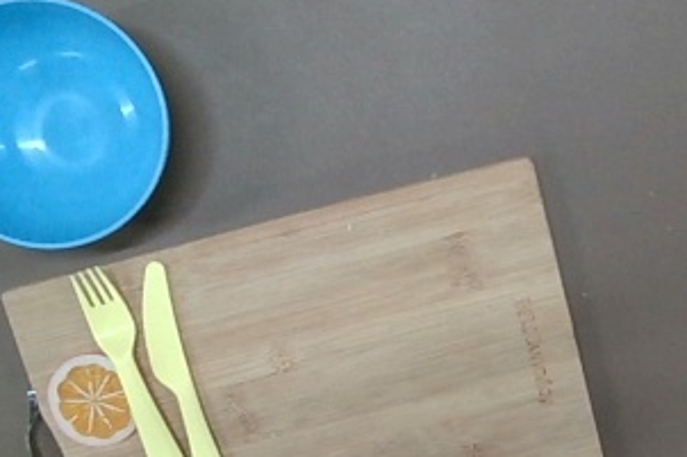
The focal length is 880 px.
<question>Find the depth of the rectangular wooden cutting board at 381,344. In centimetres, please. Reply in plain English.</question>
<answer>The rectangular wooden cutting board at 381,344 is at a depth of 54.6 cm.</answer>
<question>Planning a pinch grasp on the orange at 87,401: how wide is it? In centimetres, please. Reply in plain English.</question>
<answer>The physical width of the orange at 87,401 comes out to 4.5 cm.</answer>
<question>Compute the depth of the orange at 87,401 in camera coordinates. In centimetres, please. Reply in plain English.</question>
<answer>Measured from the camera, the orange at 87,401 is 53.7 cm away.</answer>
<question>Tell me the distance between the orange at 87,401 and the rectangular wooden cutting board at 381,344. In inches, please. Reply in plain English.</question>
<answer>distance from the orange at 87,401 to the rectangular wooden cutting board at 381,344 is roughly 7.2 in</answer>
